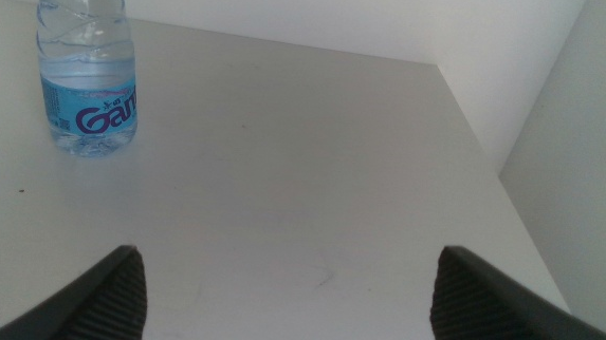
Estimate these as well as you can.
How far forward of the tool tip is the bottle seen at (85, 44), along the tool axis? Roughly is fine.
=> Roughly 9in.
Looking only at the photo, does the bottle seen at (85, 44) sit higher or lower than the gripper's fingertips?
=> In the photo, the bottle seen at (85, 44) appears higher than the gripper's fingertips.
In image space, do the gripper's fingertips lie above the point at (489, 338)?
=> Yes.
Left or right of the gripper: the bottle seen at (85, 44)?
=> Should be left.
